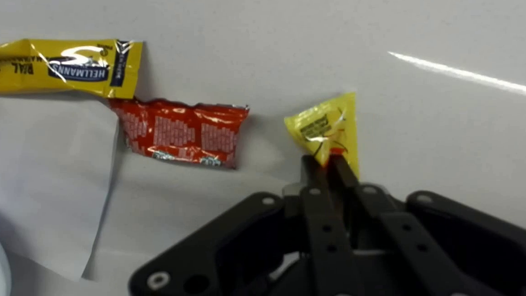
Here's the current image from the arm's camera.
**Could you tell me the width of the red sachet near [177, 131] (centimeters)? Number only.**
2.9

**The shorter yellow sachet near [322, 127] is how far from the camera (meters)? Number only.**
0.155

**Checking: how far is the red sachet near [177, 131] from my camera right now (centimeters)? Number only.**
16.1

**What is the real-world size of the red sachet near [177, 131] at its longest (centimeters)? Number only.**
5.8

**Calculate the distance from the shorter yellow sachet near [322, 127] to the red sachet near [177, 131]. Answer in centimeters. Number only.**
7.0

